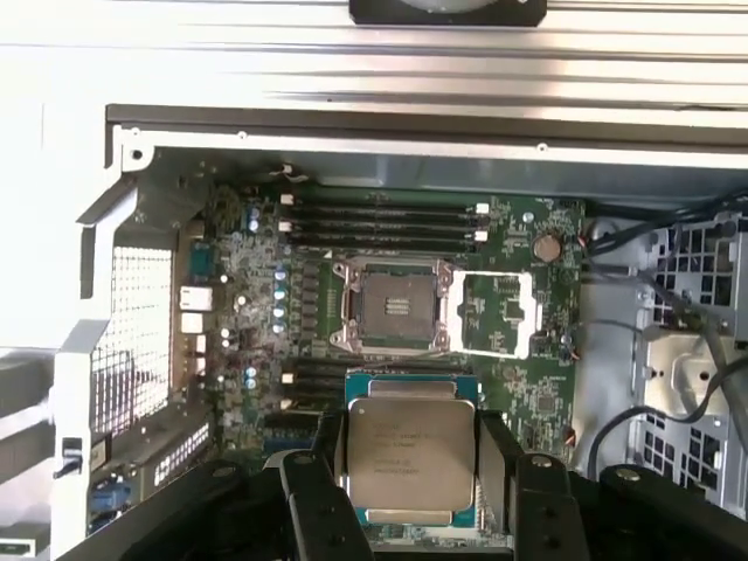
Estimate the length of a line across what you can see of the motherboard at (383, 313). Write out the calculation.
Physical span ≈ 28.5 cm
Endpoints: (218, 318), (578, 308)
Span in pixels = √((578 − 218)² + (318 − 308)²) = 360 px
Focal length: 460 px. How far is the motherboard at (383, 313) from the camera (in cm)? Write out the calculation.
Distance = focal length × physical span ÷ span in pixels = 460 × 28.5 ÷ 360 = 36.4 cm
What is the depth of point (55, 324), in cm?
39.3
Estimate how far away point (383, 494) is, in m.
0.16
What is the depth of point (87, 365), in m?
0.22
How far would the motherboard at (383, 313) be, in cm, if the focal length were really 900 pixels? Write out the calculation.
Distance = focal length × physical span ÷ span in pixels = 900 × 28.5 ÷ 360 = 71.2 cm
